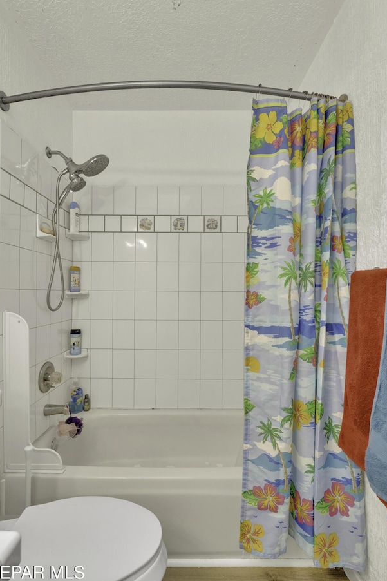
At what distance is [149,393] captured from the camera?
225cm

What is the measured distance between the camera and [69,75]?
195cm

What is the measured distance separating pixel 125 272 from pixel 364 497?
1.70m

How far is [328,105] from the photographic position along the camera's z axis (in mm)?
1280

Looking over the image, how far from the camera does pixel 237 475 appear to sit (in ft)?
4.65

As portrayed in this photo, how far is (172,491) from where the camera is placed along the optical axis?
1.40 meters

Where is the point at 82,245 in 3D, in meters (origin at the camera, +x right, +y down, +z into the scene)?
(-0.73, -0.29, 2.27)

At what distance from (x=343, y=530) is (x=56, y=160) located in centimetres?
222

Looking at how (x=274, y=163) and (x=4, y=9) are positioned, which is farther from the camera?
(x=4, y=9)

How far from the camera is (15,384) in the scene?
1.44m

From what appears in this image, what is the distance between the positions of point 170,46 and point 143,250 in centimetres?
111

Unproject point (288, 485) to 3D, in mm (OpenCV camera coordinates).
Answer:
(330, 679, 1217)

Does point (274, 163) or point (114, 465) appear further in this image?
point (114, 465)

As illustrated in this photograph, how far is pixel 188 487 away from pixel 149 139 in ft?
6.58

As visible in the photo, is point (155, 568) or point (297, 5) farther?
point (297, 5)

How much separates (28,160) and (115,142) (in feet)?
2.57

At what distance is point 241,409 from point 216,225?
120 centimetres

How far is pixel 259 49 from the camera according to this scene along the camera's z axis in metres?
1.71

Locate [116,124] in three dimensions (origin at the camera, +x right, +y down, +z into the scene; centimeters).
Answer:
(-50, -109, 229)

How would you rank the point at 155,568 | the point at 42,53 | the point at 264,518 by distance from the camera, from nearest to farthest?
the point at 155,568 → the point at 264,518 → the point at 42,53

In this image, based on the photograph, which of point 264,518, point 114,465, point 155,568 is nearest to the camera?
point 155,568

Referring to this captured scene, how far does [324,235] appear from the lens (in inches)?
49.8

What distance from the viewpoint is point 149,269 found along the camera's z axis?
89.4 inches
